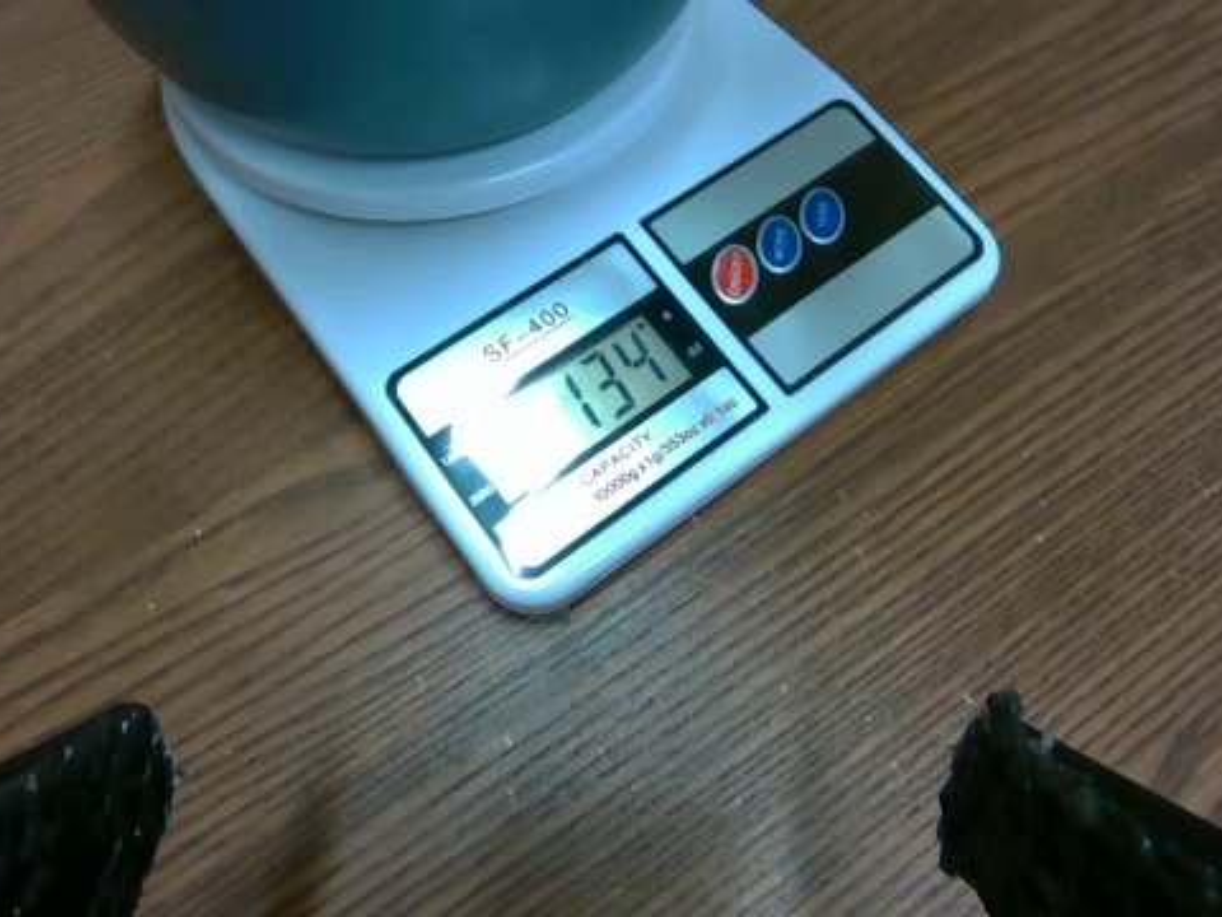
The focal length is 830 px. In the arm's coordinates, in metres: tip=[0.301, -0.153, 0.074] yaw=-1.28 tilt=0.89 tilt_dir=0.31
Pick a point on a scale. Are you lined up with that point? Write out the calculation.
Scale: pixel (423, 240)
Going straight down, the gripper lands at: (580, 792)
Offset right in the image: about -0.037 m
Offset up in the image: about 0.121 m
Image right, in the arm's axes = (cos(yaw), sin(yaw)) = (cos(-1.28), sin(-1.28)) = (0.287, -0.958)
Image up, in the arm's axes = (-sin(yaw), cos(yaw)) = (0.958, 0.287)
Move = offset right * image right + offset up * image up = -0.037 * (0.287, -0.958) + 0.121 * (0.958, 0.287) = (0.105, 0.070) m
New position = tip + move = (0.301, -0.153) + (0.105, 0.070) = (0.406, -0.083) m
Distance to move = sqrt(0.105^2 + 0.070^2) = 0.126 m
Lined up (within 0.02 m)? 0.126 >= 0.02, so no
